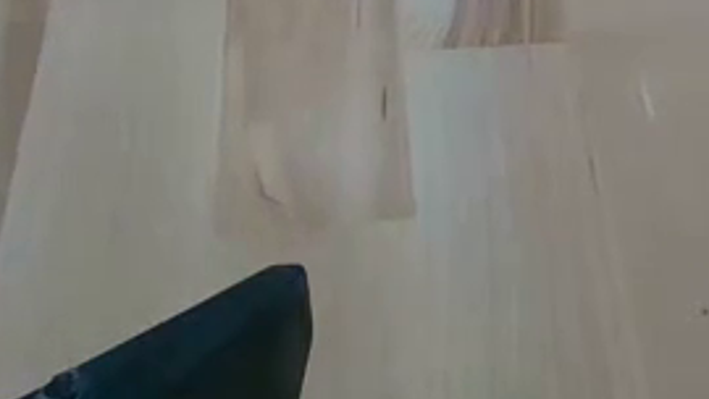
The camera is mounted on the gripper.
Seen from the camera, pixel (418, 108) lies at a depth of 20 cm.
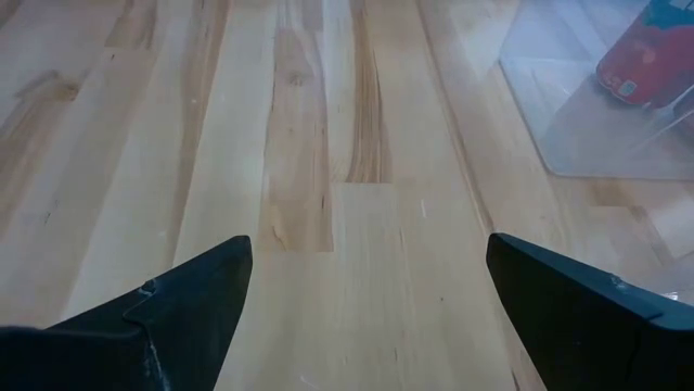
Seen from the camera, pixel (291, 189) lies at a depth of 22 cm.
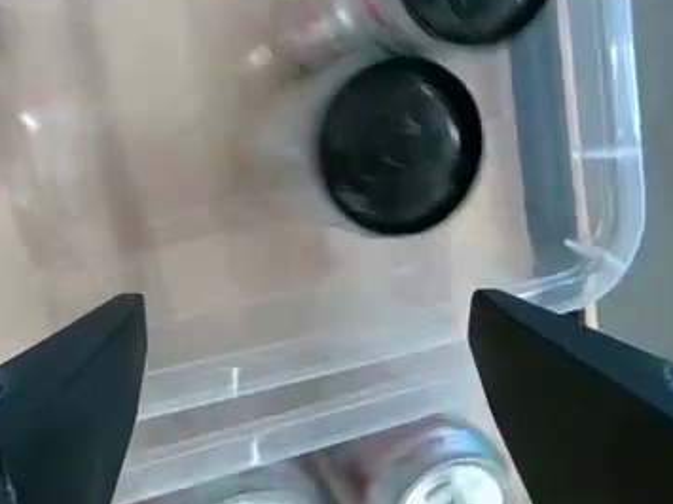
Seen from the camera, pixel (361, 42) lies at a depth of 22 cm.
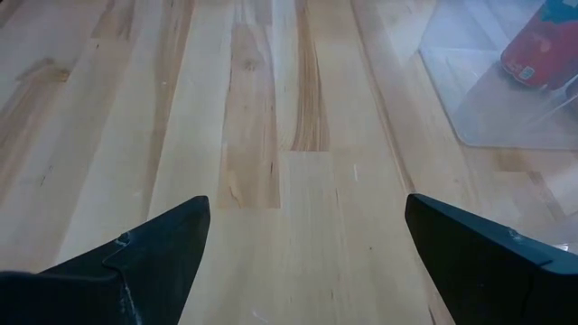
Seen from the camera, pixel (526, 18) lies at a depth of 39 cm.
